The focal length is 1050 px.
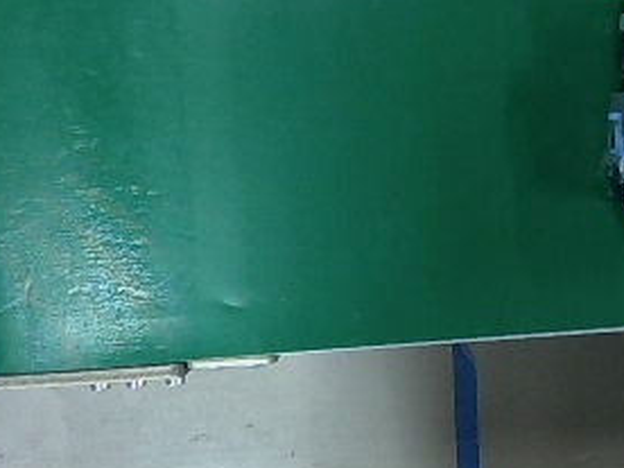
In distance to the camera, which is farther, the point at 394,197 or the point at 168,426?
the point at 168,426

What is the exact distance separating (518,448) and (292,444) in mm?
101

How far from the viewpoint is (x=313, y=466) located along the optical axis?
0.463 meters

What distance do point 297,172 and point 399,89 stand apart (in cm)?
4.8

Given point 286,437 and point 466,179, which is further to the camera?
point 286,437

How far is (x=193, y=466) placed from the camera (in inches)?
18.35

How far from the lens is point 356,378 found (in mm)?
459

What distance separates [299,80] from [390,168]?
0.045 m

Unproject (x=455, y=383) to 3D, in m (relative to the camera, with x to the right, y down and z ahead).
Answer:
(0.063, 0.066, 0.456)

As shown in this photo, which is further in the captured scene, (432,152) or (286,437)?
(286,437)

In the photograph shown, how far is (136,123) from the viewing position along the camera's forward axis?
0.389 metres

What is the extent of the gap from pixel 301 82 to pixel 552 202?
0.332 feet

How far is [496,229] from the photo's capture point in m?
0.382

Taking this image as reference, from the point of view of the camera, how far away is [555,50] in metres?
0.378

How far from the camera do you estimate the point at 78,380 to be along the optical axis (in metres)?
0.395

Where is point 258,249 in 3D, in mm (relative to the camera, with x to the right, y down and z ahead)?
(-19, 6, 389)

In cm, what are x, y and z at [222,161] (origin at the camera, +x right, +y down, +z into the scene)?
(-3.2, -2.6, 38.8)

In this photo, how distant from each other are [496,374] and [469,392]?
0.014 meters

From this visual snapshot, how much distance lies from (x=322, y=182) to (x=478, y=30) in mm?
78

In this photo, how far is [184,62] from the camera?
1.267ft

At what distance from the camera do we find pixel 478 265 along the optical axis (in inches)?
15.09
